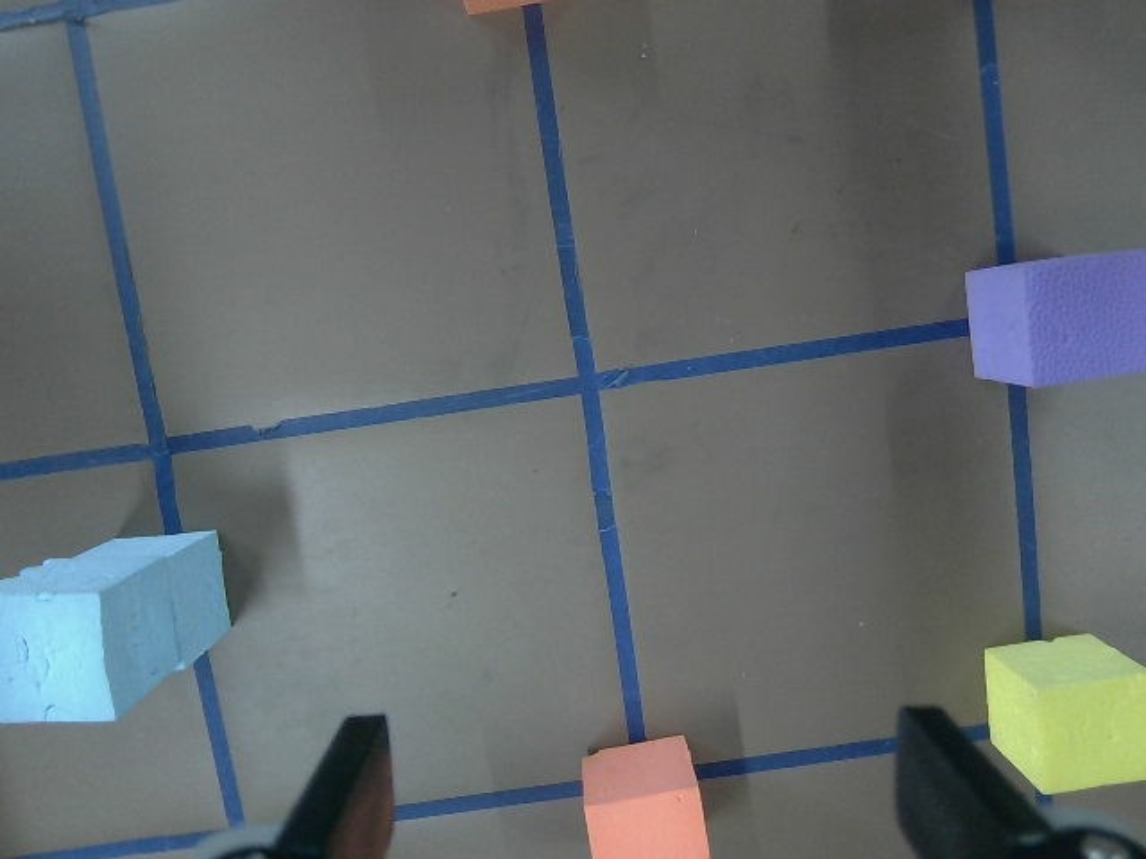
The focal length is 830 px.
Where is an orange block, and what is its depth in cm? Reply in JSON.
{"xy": [641, 795], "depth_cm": 43.4}
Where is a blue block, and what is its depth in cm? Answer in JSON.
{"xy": [97, 625], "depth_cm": 36.3}
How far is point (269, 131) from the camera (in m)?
0.447
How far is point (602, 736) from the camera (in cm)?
49.1
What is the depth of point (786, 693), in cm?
48.8
